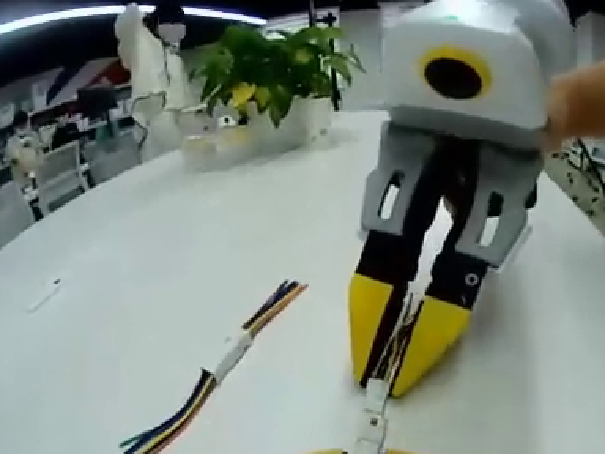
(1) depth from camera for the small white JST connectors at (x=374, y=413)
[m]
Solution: 0.121
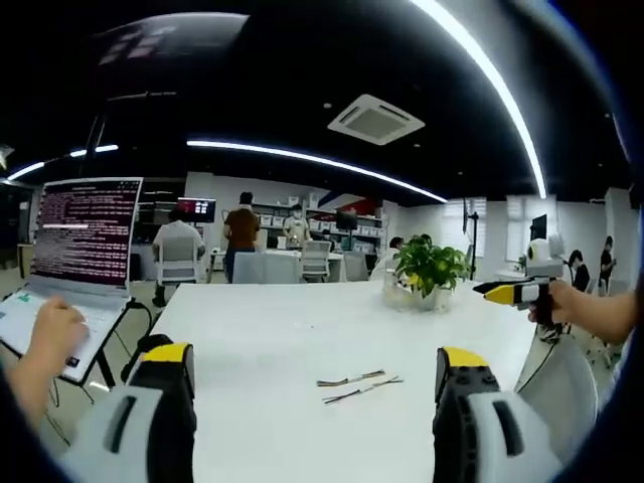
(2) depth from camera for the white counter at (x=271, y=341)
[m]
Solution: 0.532
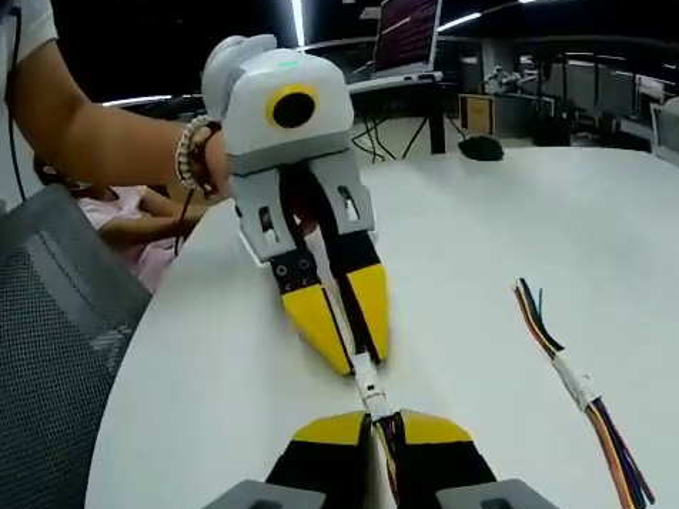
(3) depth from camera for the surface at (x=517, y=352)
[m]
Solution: 0.135
